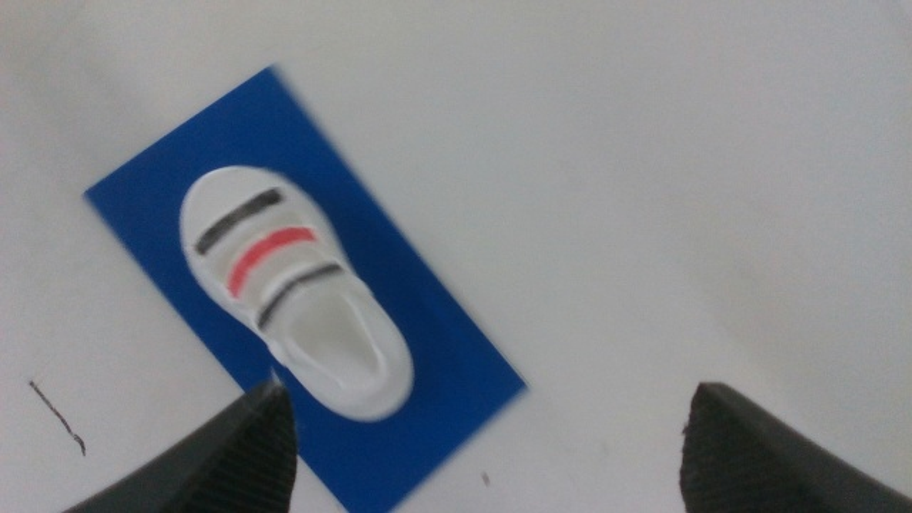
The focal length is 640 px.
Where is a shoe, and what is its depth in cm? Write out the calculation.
Position in the image: (267, 262)
Endpoints: (196, 183), (408, 396)
Size in pixels = √((408 - 196)² + (396 - 183)²) = 301 px
Actual size ≈ 13.4 cm
Depth = focal length × actual size / size in pixels = 640 × 13.4 / 301 = 28.5 cm
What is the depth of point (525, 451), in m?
0.310
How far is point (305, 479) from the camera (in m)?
0.291
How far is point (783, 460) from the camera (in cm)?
8.8
